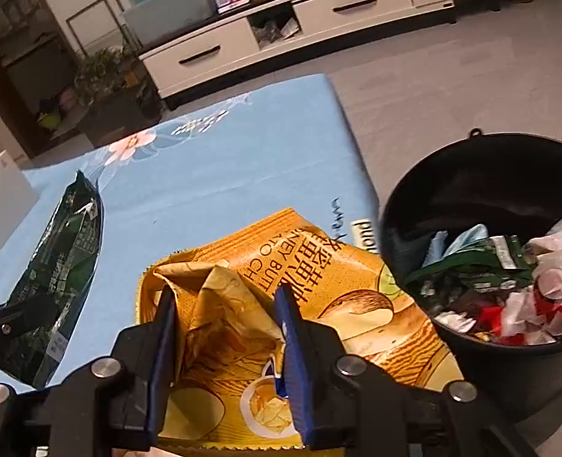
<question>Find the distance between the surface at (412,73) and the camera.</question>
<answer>around 137.1 centimetres</answer>
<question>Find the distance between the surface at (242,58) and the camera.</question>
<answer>around 176.6 centimetres</answer>
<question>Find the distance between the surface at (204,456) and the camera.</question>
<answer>around 9.5 centimetres</answer>
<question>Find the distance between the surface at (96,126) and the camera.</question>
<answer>around 176.0 centimetres</answer>
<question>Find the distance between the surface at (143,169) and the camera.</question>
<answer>around 52.4 centimetres</answer>
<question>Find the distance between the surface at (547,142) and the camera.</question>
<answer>around 27.4 centimetres</answer>
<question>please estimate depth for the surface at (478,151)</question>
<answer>around 31.3 centimetres</answer>
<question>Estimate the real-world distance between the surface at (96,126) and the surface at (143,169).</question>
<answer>around 151.8 centimetres</answer>
